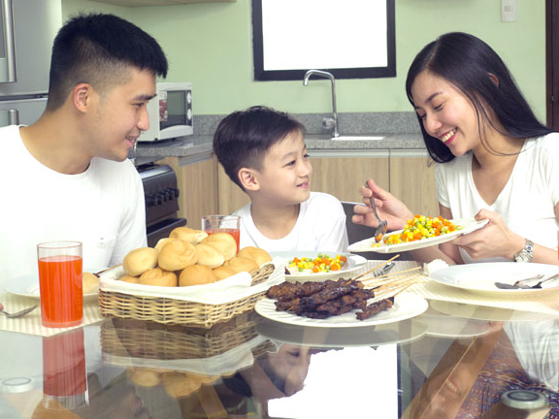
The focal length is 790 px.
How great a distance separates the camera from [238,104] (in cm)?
476

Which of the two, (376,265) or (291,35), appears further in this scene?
(291,35)

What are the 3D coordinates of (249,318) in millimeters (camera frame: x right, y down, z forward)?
(-50, 183, 1324)

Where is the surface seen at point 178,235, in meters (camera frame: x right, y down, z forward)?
(-0.19, 0.05, 1.46)

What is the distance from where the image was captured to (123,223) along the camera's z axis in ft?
6.41

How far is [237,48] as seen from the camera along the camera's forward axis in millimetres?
4740

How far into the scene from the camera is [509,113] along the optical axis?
1.97m

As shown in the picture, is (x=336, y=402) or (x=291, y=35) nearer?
(x=336, y=402)

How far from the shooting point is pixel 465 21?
14.4 ft

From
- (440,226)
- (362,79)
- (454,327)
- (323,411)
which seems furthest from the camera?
(362,79)

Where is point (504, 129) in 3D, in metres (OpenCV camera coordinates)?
(0.56, -0.20, 1.99)

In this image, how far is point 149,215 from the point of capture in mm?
3389

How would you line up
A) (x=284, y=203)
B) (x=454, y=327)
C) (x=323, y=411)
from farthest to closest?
(x=284, y=203), (x=454, y=327), (x=323, y=411)

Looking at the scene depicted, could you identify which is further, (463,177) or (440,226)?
(463,177)

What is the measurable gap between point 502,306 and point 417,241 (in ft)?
0.70

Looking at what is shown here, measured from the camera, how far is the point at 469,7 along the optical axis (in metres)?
4.36

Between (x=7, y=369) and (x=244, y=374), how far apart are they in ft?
1.09

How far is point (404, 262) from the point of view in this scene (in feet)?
5.83

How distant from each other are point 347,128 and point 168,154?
123 cm

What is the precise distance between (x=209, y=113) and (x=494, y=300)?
3584mm

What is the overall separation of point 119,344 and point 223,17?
3811 millimetres

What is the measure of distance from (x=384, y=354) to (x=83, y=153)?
3.23 feet

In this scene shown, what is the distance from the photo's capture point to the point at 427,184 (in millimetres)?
3939
